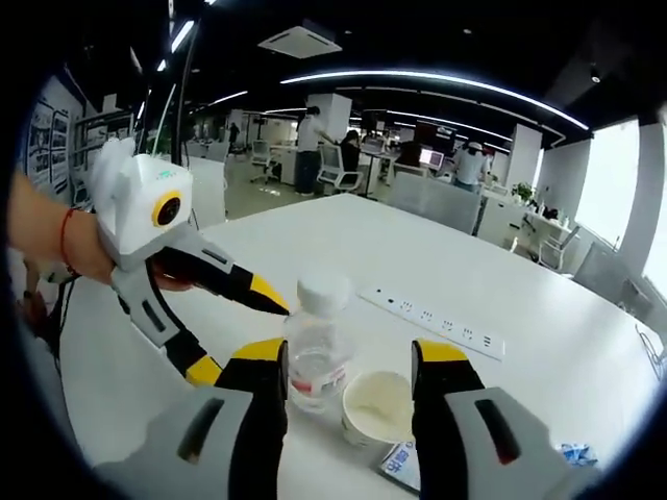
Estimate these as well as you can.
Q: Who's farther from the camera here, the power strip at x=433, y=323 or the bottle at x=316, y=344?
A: The power strip
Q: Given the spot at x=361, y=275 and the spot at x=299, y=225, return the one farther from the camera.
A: The spot at x=299, y=225
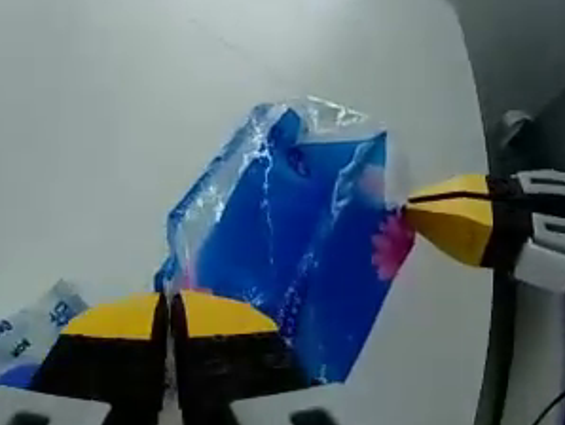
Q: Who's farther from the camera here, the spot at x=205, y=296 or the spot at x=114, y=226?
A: The spot at x=114, y=226
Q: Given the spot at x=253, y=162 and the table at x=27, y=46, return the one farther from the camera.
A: The table at x=27, y=46
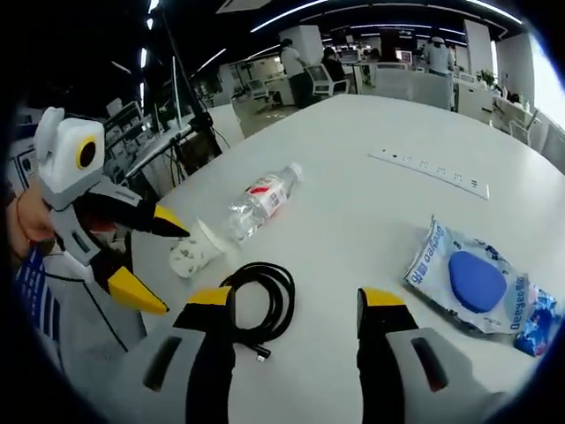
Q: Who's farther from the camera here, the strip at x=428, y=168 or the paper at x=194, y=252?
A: The strip
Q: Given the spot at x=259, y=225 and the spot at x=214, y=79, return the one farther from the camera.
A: The spot at x=214, y=79
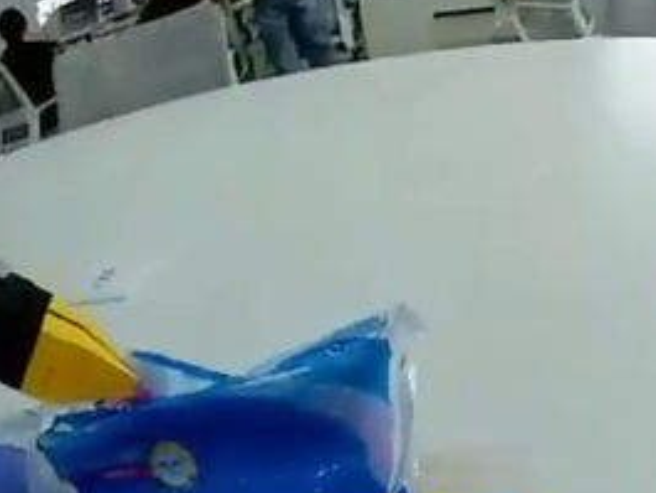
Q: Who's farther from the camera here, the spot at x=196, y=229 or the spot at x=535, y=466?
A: The spot at x=196, y=229
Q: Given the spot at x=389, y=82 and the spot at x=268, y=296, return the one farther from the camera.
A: The spot at x=389, y=82
